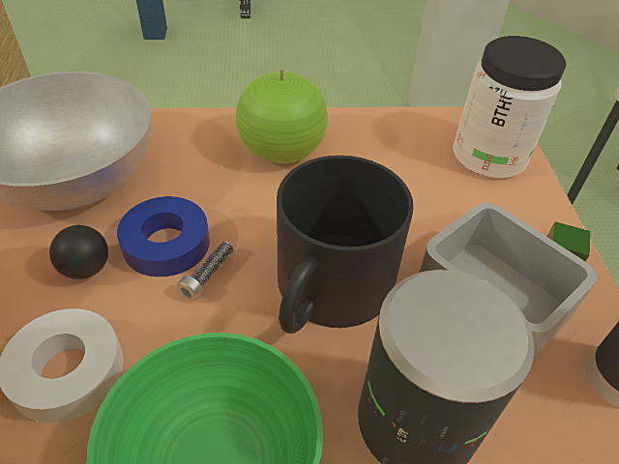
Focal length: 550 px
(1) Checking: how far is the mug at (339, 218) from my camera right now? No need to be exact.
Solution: 0.43 meters.
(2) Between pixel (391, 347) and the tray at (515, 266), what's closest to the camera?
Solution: Pixel (391, 347).
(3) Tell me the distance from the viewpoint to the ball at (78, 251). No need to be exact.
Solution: 0.38 meters.
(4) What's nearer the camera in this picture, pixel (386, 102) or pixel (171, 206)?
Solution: Pixel (171, 206).
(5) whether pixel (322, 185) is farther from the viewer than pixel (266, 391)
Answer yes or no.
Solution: Yes.
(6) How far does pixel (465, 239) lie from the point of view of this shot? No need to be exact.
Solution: 0.42 meters.
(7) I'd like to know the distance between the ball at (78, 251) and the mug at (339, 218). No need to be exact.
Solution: 0.19 meters.
